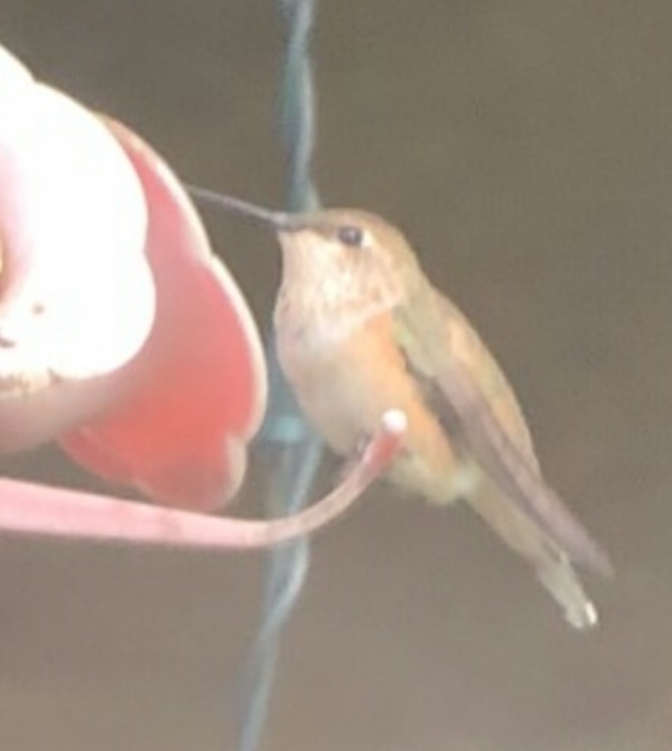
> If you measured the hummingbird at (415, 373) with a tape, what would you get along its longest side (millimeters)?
82 millimeters
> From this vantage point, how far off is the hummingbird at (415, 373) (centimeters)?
44.2 centimeters
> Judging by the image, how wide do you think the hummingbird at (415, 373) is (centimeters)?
2.6 centimeters
